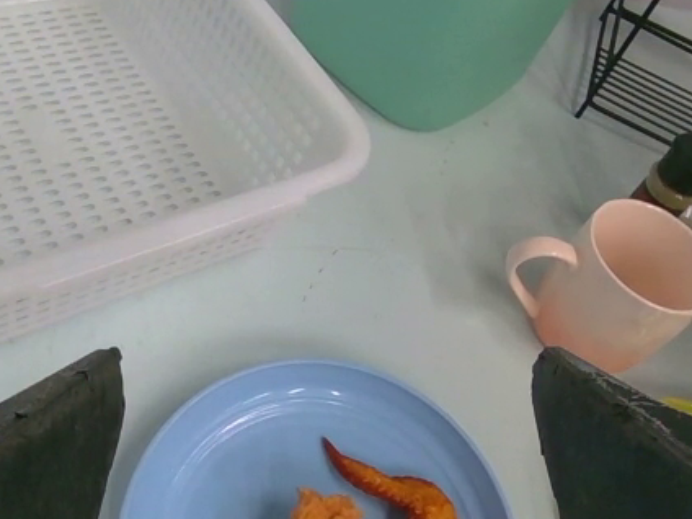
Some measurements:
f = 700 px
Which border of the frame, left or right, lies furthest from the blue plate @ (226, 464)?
right
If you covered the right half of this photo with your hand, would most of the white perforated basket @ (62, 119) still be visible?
yes
